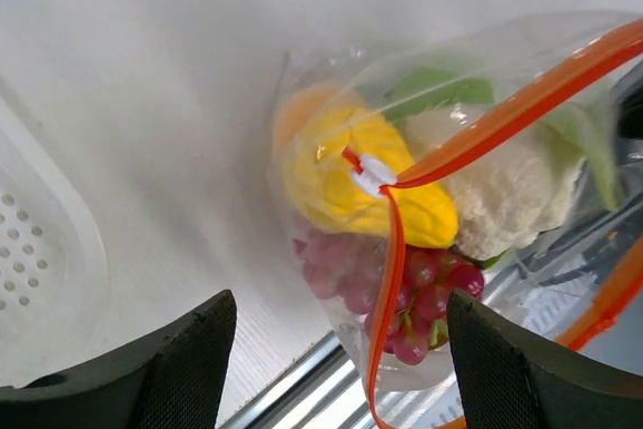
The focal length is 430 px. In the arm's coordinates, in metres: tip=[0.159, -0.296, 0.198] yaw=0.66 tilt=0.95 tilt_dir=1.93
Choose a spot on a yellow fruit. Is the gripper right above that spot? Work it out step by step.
Yellow fruit: pixel (353, 188)
Where the gripper would land: (241, 268)
Error right in the picture ≈ 0.022 m
Error up in the picture ≈ 0.041 m
Picture right, in the arm's axes = (cos(yaw), sin(yaw)) = (cos(0.66), sin(0.66)) = (0.790, 0.613)
Picture up, in the arm's axes = (-sin(yaw), cos(yaw)) = (-0.613, 0.790)
Move = error right × picture right + error up × picture up = 0.022 × (0.790, 0.613) + 0.041 × (-0.613, 0.790) = (-0.008, 0.046) m
Goal = tip + move = (0.159, -0.296) + (-0.008, 0.046) = (0.151, -0.250) m
Length of the move = √((-0.008)² + 0.046²) = 0.047 m
Lined up (within 0.02 m)? 0.047 ≥ 0.02, so no
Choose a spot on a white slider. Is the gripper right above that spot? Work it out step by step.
White slider: pixel (373, 174)
Where the gripper would land: (241, 268)
Error right in the picture ≈ 0.021 m
Error up in the picture ≈ 0.045 m
Picture right, in the arm's axes = (cos(yaw), sin(yaw)) = (cos(0.66), sin(0.66)) = (0.790, 0.613)
Picture up, in the arm's axes = (-sin(yaw), cos(yaw)) = (-0.613, 0.790)
Move = error right × picture right + error up × picture up = 0.021 × (0.790, 0.613) + 0.045 × (-0.613, 0.790) = (-0.011, 0.048) m
Goal = tip + move = (0.159, -0.296) + (-0.011, 0.048) = (0.148, -0.248) m
Length of the move = √((-0.011)² + 0.048²) = 0.049 m
Lined up (within 0.02 m)? 0.049 ≥ 0.02, so no
